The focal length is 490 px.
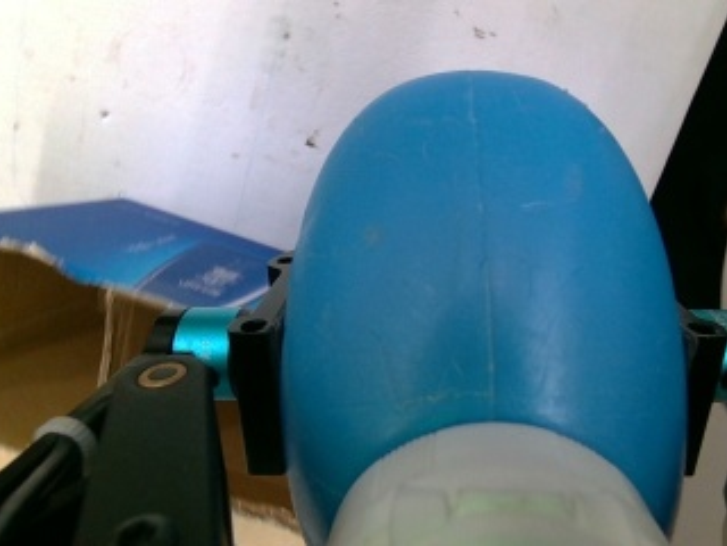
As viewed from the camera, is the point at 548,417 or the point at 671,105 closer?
the point at 548,417

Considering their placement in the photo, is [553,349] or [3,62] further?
[3,62]

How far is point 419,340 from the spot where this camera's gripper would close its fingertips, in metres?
0.05

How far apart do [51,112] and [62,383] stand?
202 mm

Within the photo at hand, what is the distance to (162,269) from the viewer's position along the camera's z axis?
0.28 m

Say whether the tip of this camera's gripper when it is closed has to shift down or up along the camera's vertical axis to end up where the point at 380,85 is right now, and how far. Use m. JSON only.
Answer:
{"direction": "up", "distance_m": 0.142}

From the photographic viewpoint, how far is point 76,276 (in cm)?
24.4

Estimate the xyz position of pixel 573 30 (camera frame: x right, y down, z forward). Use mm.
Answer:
(147, -170, 331)

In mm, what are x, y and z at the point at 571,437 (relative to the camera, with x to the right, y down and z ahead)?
(27, 21, 61)

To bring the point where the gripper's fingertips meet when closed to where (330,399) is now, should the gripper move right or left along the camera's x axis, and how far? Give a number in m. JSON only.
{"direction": "left", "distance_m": 0.025}

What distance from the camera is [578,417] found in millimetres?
62

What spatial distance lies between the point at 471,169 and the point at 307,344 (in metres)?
0.04

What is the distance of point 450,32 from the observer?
1.119 ft

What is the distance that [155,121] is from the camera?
1.244 ft

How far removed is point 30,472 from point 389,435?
4.8cm

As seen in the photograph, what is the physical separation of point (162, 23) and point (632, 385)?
0.40 m

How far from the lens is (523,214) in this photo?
2.83 inches

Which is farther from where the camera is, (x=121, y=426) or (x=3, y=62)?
(x=3, y=62)

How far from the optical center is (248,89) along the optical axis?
36.6 cm

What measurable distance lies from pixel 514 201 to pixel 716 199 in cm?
47.2

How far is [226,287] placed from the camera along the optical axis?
28.1 centimetres

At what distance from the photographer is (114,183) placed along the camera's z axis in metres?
0.39

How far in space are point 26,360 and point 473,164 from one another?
0.35 metres

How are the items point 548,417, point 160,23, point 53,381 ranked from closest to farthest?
point 548,417
point 53,381
point 160,23

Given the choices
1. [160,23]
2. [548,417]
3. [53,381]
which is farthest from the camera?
[160,23]

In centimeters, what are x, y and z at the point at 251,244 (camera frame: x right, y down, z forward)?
(-8.3, -2.1, 38.1)

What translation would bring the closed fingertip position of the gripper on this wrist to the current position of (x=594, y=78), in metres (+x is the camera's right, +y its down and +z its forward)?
(0.144, -0.147, 0.225)
